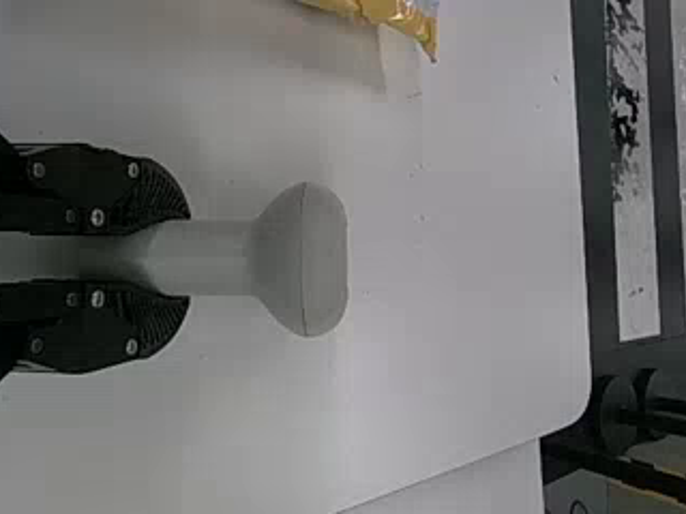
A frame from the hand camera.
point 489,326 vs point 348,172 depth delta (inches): 2.8
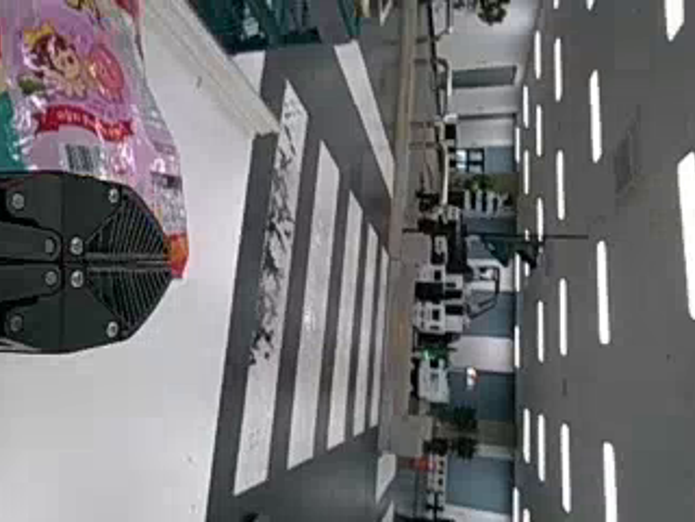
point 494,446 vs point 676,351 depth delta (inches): 346.8
